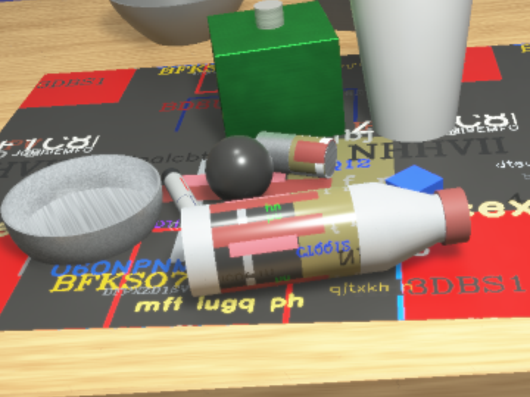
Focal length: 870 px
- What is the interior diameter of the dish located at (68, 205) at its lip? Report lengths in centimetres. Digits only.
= 9.4
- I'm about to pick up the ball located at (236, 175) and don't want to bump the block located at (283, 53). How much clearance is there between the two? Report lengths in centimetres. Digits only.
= 4.6
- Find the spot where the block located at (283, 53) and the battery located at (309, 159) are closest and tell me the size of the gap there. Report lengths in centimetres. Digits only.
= 1.9
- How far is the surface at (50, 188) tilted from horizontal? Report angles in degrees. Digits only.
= 76
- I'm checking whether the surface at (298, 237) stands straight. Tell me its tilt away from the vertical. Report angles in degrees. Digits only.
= 34
